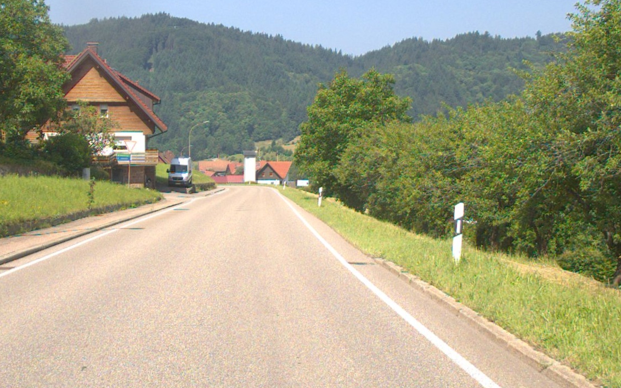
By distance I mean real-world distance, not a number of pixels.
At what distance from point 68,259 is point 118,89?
197 feet

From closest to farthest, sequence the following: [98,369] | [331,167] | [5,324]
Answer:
[98,369]
[5,324]
[331,167]

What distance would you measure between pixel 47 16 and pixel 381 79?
2163 centimetres

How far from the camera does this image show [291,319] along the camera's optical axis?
9669 millimetres

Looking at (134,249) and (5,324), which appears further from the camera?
(134,249)

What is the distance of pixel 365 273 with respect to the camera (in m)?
14.9

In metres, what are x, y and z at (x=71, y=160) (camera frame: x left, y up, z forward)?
(16.17, 2.14, 58.87)

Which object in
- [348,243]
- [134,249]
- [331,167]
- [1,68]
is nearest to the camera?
[134,249]

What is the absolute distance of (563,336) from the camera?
793 centimetres

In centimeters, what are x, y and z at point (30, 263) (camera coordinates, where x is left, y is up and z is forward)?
(525, -125, 1636)

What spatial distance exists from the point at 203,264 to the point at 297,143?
41194mm

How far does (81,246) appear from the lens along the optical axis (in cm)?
2021

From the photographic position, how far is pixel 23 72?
174 ft

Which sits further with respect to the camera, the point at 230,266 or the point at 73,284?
the point at 230,266

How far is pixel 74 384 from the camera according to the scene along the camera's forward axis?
6.54 meters

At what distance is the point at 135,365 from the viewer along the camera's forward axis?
23.7 feet

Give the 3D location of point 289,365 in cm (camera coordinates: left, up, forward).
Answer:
(17, -135, 732)

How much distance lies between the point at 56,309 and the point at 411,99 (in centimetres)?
4810

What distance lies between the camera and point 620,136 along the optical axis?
12.4 meters

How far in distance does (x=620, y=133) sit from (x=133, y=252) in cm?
1022

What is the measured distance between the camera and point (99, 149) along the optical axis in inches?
2552

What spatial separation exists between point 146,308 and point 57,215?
1781 centimetres

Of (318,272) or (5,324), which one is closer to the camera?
(5,324)
